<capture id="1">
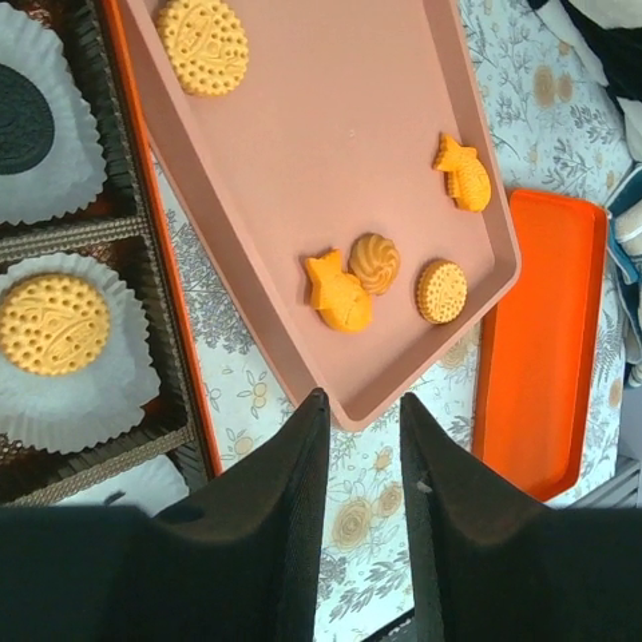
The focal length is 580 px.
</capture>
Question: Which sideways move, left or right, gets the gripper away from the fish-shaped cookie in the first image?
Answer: left

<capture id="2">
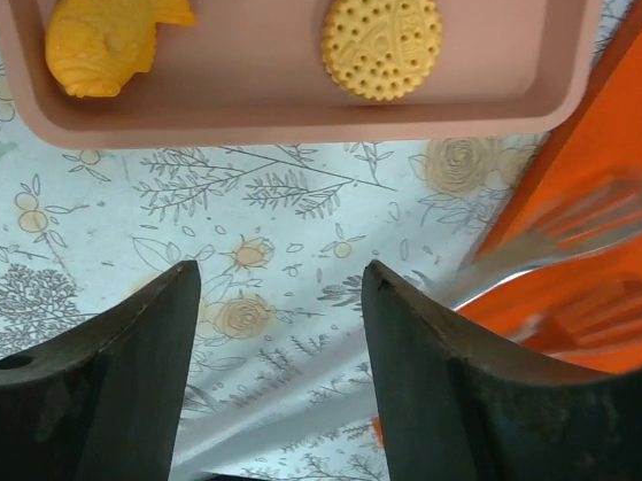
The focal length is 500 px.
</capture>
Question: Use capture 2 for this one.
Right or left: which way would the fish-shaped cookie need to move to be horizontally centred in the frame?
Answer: right

